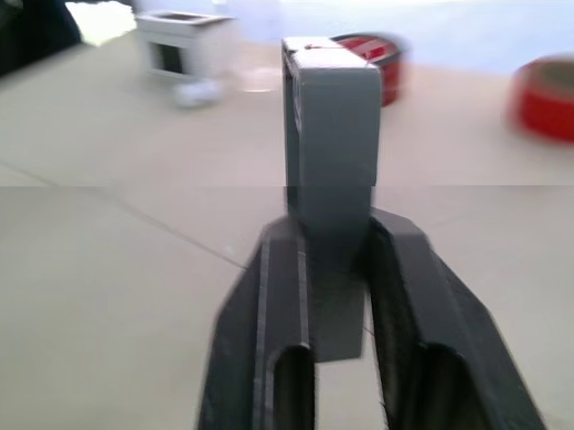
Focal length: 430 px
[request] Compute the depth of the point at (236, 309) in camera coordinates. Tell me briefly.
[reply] About 7 cm from the camera.
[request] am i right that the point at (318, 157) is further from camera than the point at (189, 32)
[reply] No
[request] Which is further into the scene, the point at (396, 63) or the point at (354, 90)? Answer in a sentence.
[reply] The point at (396, 63) is the farther one.
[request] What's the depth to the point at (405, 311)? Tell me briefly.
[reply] 7 cm or so.
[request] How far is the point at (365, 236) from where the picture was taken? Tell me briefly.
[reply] Somewhere near 9 cm.
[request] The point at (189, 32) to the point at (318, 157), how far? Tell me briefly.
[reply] Straight line: 52 cm.
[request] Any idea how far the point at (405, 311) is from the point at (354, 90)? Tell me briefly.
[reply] About 4 cm.
